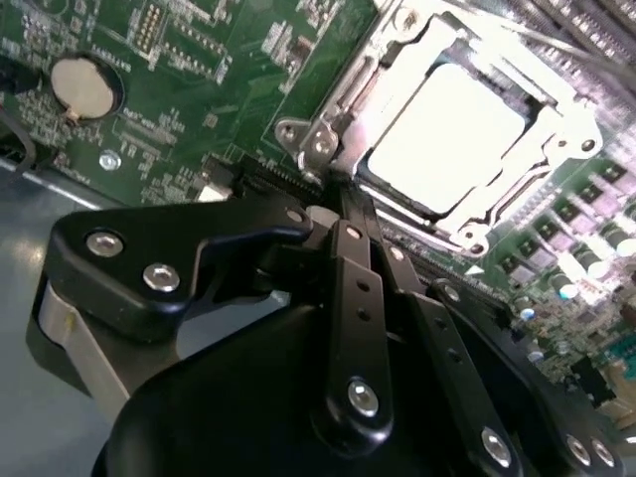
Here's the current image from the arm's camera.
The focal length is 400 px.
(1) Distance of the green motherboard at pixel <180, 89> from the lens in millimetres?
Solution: 136 mm, roughly.
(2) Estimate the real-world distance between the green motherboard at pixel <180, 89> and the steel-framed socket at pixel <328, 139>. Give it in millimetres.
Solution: Around 54 mm.
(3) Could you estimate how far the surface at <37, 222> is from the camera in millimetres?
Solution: About 155 mm from the camera.
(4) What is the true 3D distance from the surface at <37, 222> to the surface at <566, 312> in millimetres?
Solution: 240 mm
